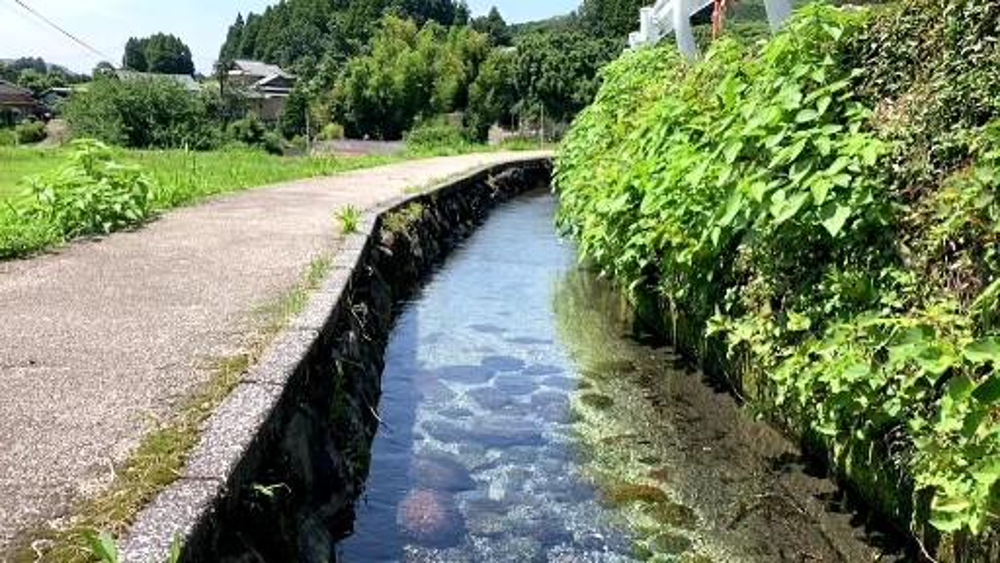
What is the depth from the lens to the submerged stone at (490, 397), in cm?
537.1
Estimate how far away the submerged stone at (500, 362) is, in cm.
609.8
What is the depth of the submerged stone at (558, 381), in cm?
570.3
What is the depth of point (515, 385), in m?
5.650
